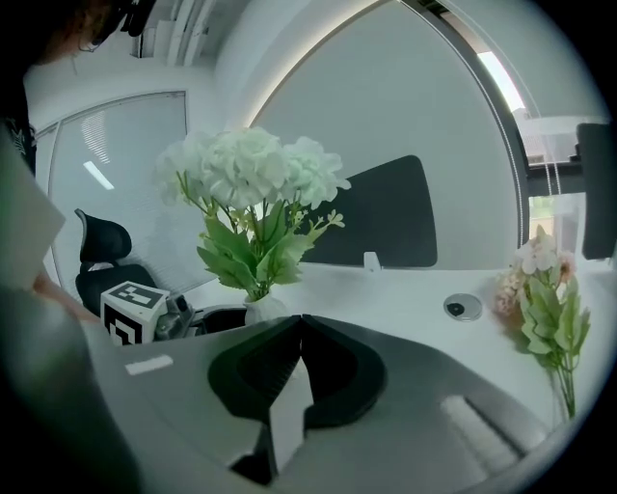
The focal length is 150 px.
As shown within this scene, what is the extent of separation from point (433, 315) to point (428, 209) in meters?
0.19

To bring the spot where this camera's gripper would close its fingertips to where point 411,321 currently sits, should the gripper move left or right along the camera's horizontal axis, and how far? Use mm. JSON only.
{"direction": "right", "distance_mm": 168}

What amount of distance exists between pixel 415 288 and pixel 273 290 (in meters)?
0.39

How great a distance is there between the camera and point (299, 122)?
56.1 centimetres

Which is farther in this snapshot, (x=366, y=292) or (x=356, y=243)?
(x=356, y=243)

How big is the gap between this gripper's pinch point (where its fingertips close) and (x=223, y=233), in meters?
0.09

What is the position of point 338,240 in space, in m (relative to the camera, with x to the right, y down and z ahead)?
(0.097, -0.010, 0.426)

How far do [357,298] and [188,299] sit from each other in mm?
759

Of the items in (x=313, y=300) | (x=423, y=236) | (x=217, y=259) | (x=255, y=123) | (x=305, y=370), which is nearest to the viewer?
(x=217, y=259)

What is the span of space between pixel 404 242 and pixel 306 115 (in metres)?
0.65

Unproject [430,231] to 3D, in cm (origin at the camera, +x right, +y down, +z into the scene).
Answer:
(25.0, -2.6, 24.1)

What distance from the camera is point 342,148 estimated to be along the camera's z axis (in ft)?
1.57

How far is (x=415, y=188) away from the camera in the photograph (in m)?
0.23

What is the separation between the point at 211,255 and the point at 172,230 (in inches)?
38.41

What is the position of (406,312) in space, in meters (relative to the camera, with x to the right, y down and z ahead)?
(0.166, 0.113, 0.201)

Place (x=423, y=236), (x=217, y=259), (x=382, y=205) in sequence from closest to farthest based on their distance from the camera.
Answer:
(x=217, y=259) → (x=423, y=236) → (x=382, y=205)

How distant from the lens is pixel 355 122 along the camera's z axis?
0.41 meters

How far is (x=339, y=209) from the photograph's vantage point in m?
0.38

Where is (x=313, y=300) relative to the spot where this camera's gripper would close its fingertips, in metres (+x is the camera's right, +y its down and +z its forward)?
(0.025, 0.083, 0.229)

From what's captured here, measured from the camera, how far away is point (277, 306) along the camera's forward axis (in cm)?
15.8

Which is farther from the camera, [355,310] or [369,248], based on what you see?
[369,248]

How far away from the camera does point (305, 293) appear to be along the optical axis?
37.8 cm

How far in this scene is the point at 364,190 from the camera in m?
0.31

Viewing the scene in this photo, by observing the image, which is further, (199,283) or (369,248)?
(199,283)

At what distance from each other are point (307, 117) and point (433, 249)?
688 mm

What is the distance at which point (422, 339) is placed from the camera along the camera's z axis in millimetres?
144

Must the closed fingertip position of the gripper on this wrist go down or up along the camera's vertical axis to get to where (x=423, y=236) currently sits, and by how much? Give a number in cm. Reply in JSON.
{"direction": "up", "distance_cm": 6.8}
